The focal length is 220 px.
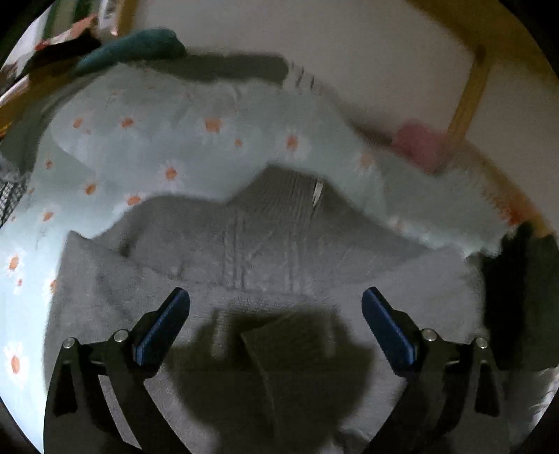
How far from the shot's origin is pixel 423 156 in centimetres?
64.4

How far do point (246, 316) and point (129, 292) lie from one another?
4.30 inches

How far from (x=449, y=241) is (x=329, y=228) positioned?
0.315 m

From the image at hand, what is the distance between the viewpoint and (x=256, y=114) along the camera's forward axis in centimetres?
31.8

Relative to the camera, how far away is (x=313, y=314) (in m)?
0.183

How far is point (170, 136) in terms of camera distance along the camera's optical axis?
0.271 metres

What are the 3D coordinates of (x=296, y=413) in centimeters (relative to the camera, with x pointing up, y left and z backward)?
(-13.3, -1.7, -12.0)

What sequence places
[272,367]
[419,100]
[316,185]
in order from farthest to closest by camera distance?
1. [419,100]
2. [316,185]
3. [272,367]

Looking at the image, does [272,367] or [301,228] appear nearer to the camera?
[272,367]

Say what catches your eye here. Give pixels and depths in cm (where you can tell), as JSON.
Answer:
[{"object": "flat dark strip", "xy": [280, 349], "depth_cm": 15.7}, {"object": "teal garment", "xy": [140, 45]}, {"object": "dark garment", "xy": [514, 297]}, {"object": "grey knitted sweater", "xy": [266, 251], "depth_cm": 21.6}, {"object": "wooden post", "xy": [468, 94]}]

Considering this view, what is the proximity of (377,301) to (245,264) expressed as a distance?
0.447 feet

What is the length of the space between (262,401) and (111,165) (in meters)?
0.361

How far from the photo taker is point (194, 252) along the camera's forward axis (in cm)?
20.1

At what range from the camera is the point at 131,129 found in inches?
10.06

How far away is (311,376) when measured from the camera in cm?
14.4

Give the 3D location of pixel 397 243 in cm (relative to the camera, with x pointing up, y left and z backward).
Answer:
(-0.9, -15.8, -24.5)

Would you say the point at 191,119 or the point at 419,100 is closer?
the point at 191,119

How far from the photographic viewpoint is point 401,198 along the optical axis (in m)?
0.410
